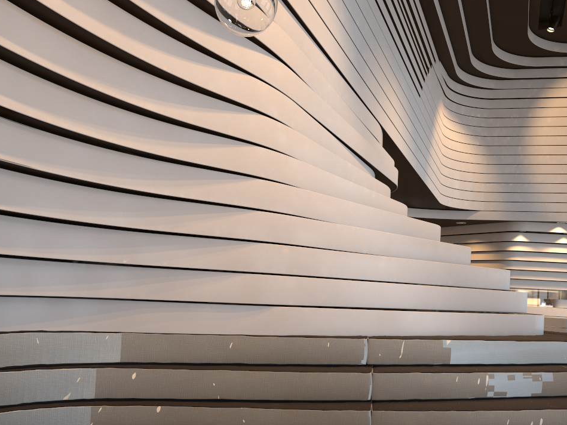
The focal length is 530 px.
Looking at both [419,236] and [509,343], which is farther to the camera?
[419,236]

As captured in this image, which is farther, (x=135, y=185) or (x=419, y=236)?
(x=419, y=236)

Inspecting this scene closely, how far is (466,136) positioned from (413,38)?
12.4ft

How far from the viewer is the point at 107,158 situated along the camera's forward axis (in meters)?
2.51

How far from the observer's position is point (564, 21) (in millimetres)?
9421

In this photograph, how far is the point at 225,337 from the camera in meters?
2.88

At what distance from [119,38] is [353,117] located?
2.58 metres

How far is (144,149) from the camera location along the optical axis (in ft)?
8.45

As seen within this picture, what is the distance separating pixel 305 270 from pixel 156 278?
0.89 metres

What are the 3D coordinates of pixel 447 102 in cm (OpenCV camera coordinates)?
(303, -200, 1009)

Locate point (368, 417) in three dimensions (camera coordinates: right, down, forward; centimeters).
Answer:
(46, 110, 274)

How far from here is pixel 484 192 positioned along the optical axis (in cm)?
1036

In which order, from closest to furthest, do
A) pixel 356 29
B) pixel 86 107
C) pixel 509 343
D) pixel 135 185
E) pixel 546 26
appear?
pixel 86 107 < pixel 135 185 < pixel 509 343 < pixel 356 29 < pixel 546 26

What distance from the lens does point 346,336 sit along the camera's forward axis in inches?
124

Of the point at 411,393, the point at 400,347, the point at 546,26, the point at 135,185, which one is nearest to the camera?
the point at 135,185

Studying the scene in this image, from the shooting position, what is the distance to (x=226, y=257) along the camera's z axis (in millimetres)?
2904

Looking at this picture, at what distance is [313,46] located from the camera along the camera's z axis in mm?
3732

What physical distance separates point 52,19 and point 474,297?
3.30 m

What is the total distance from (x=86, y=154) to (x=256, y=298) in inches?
46.4

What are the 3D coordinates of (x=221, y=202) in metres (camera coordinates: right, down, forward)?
(-0.33, -0.05, 2.87)

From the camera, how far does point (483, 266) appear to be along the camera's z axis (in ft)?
35.8

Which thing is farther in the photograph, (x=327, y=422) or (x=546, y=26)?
(x=546, y=26)

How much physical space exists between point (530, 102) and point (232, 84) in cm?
911
